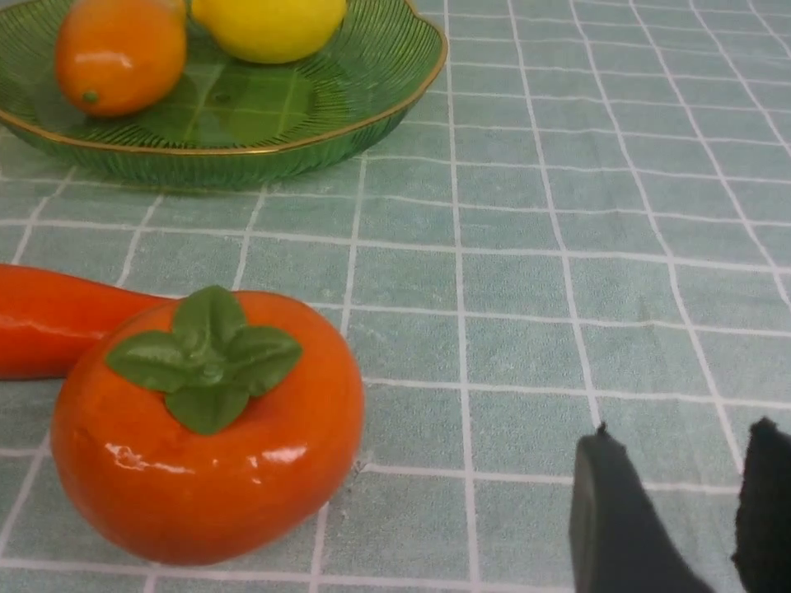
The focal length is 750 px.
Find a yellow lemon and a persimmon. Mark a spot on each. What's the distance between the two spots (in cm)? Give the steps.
Yellow lemon: at (269, 31), depth ≈ 43.5 cm
Persimmon: at (207, 418), depth ≈ 19.5 cm
Offset in the image plane ≈ 19.2 cm
Depth offset = 43.5 - 19.5 = 24.0 cm
Straight-line distance = sqrt(offset in the image plane^2 + depth offset^2) = sqrt(19.2^2 + 24.0^2) = 30.7 cm
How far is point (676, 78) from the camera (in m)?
0.484
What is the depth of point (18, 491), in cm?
24.3
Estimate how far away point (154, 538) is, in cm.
19.5
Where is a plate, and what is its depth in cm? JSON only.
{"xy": [255, 124], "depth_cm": 41.5}
